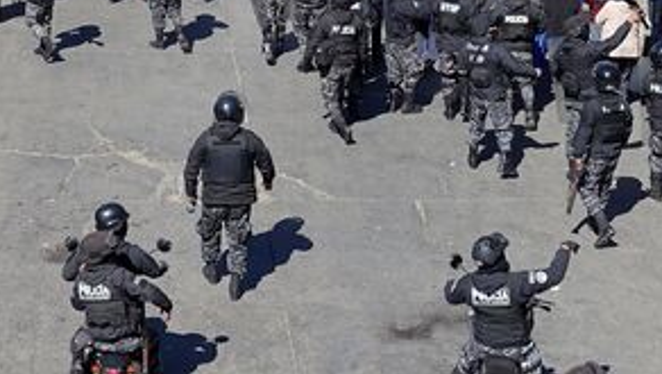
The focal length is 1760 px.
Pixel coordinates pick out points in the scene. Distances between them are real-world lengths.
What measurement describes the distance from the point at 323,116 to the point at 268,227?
3.01 meters

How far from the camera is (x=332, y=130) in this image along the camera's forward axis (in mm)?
18347

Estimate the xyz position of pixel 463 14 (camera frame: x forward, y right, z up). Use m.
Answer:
(18.43, 1.38, 1.79)

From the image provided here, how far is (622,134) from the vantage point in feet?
51.6

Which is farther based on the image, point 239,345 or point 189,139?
point 189,139

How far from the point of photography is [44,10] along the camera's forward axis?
19668mm

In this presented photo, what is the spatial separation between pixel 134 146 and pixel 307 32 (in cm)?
315

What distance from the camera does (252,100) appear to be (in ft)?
62.8

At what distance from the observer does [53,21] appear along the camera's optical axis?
21.5 meters

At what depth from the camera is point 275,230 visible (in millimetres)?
15978

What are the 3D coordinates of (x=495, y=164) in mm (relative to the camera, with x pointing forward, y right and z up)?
(17812, 1641, 229)

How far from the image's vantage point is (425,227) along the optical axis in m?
16.2

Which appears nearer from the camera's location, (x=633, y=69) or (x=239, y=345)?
(x=239, y=345)

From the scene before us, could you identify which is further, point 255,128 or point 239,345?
point 255,128

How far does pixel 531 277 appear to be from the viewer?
1175cm

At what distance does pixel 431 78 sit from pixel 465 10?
1882 mm

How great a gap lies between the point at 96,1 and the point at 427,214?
296 inches

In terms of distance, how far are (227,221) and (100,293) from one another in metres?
2.74

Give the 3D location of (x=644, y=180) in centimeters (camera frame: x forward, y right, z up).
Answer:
(1759, 307, 7)

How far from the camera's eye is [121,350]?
11838 millimetres

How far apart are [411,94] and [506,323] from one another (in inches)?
290
